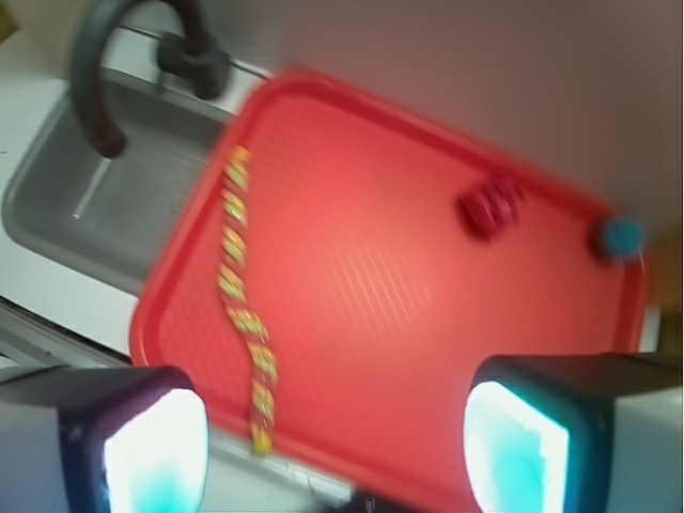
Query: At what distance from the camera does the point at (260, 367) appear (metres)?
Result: Depth: 0.26 metres.
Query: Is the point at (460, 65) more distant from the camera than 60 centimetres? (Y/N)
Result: N
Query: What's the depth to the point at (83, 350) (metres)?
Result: About 0.27 metres from the camera.
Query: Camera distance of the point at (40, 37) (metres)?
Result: About 0.32 metres.
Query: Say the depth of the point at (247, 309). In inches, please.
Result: The camera is 11 inches from the point at (247, 309).
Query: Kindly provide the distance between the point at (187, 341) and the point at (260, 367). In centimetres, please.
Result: About 6 centimetres apart.
